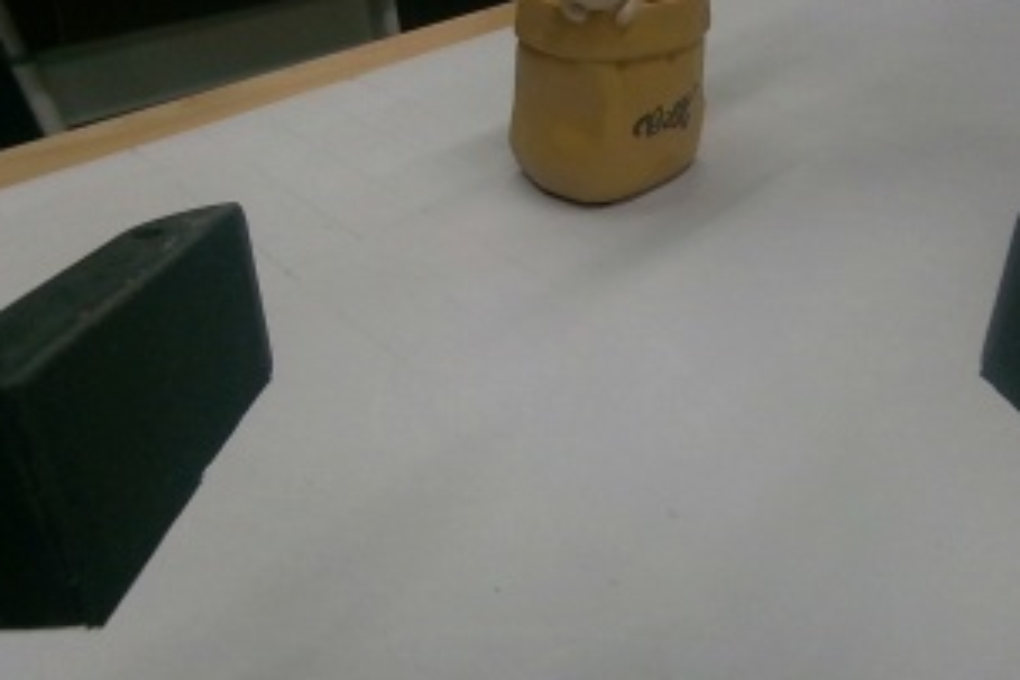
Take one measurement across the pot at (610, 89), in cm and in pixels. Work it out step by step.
Physical size ~ 7.4 cm
Edges: (516, 76), (701, 86)
Size in the image = sqrt((701 - 516)**2 + (86 - 76)**2) = 185 px
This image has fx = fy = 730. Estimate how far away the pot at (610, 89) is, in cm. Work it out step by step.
Distance = focal length * physical size / size in the image = 730 * 7.4 / 185 = 29.2 cm
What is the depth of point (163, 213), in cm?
30.2
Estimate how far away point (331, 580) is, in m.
0.167
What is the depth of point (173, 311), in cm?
7.3
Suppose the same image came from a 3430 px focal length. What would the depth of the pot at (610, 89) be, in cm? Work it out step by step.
Distance = focal length * physical size / size in the image = 3430 * 7.4 / 185 = 137.2 cm
